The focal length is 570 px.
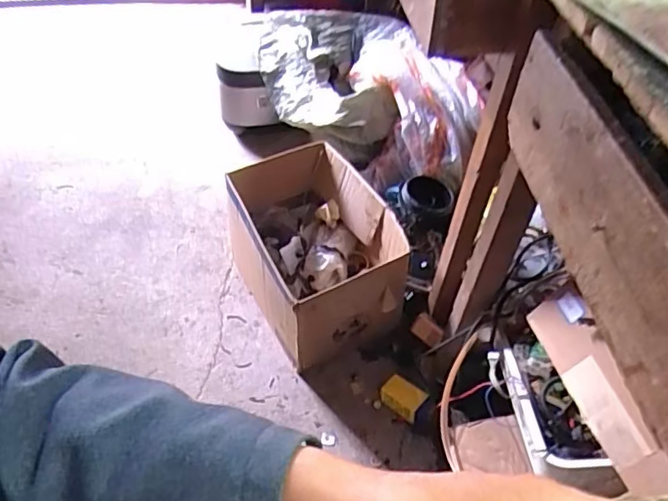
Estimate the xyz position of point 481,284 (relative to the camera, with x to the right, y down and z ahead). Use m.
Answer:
(0.232, 0.053, 0.909)

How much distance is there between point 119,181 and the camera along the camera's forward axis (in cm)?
143.3

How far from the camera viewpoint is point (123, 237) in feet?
4.398

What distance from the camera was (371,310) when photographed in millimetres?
1072

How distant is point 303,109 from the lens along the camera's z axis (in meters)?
1.377

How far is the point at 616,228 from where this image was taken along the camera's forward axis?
18.74 inches

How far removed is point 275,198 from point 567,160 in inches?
31.45

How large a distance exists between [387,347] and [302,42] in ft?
2.671

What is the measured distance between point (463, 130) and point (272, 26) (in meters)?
0.598

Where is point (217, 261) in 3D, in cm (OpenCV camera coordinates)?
(-27.0, 2.4, 131.0)

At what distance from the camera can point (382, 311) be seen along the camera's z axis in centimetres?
107.1

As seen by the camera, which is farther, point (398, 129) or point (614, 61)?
point (398, 129)

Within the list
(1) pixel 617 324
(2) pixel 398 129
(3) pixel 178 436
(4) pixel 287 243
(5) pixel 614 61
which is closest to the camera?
(3) pixel 178 436

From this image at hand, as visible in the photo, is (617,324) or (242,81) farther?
(242,81)

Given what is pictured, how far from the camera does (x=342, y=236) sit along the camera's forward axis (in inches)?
47.86

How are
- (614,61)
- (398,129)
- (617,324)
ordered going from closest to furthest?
(614,61)
(617,324)
(398,129)

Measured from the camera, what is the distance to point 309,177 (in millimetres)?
1239

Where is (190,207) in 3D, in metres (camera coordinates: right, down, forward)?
(-0.355, -0.106, 1.406)

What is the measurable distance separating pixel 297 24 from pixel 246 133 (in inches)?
12.30

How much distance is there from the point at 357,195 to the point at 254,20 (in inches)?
28.27

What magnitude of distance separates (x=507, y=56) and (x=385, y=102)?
0.572 m

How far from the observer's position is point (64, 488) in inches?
11.51

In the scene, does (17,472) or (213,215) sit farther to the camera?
(213,215)
